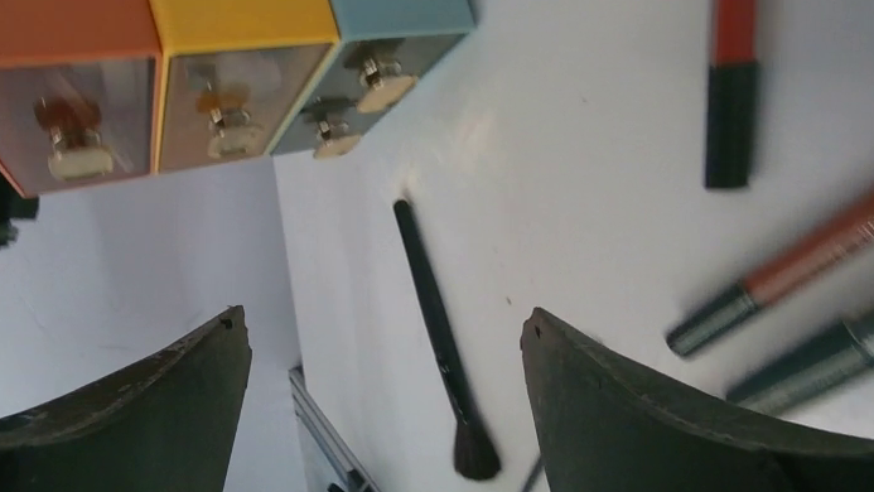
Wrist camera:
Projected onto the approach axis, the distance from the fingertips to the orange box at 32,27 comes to nine centimetres.
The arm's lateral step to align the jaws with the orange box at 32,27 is twelve centimetres to the left.
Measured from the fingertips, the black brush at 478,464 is twenty-four centimetres away.
